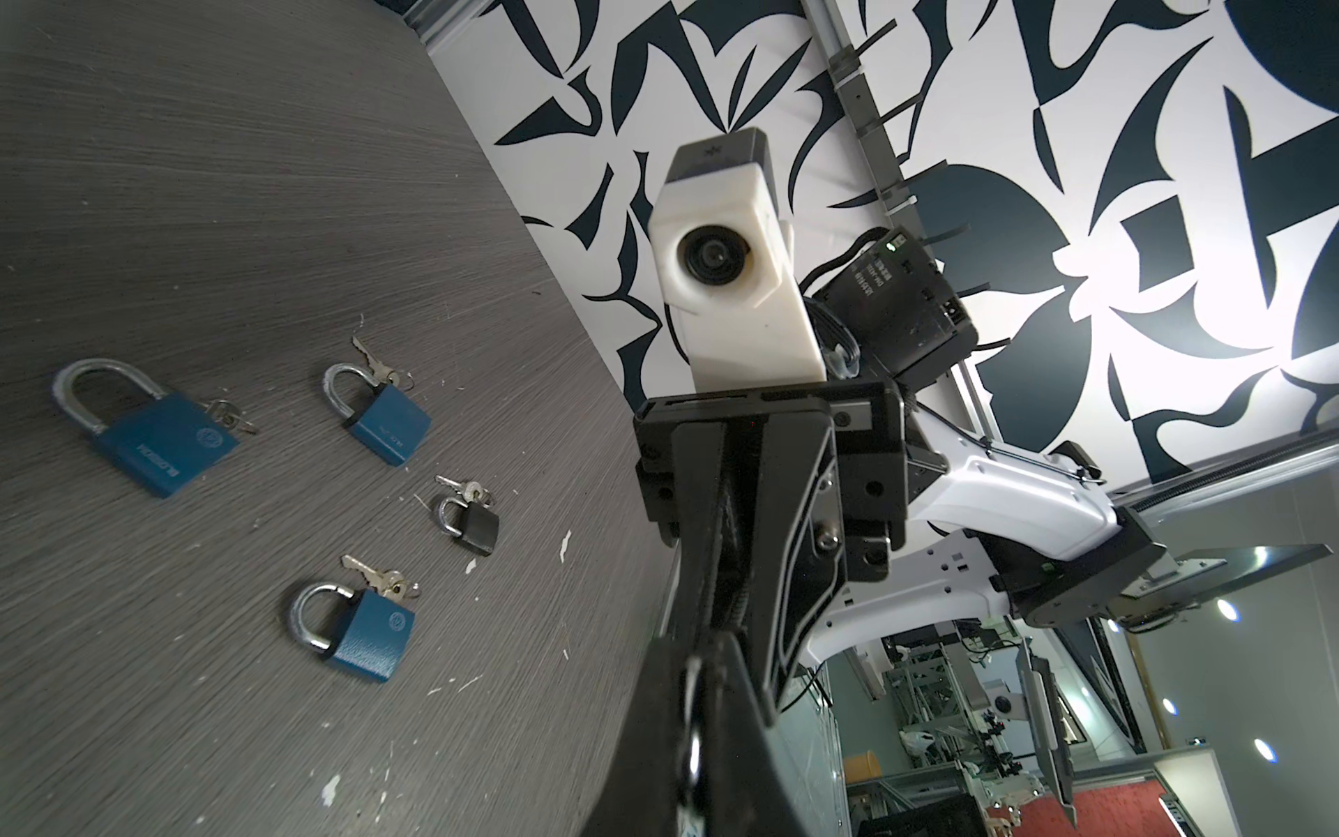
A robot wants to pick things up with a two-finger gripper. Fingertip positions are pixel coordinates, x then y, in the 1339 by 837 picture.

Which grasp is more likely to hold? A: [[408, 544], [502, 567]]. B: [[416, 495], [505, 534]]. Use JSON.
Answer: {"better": "B", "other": "slips"}

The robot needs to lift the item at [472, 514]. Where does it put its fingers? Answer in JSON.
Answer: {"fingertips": [[460, 562], [473, 490]]}

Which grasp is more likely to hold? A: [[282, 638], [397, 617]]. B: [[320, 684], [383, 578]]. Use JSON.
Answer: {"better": "B", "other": "finger_hits_object"}

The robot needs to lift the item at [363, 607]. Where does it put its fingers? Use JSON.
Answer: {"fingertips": [[313, 688], [372, 575]]}

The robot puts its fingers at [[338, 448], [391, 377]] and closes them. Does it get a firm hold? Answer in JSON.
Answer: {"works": true}

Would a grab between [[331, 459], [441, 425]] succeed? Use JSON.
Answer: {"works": true}

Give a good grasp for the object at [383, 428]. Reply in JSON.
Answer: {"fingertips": [[345, 450], [390, 379]]}

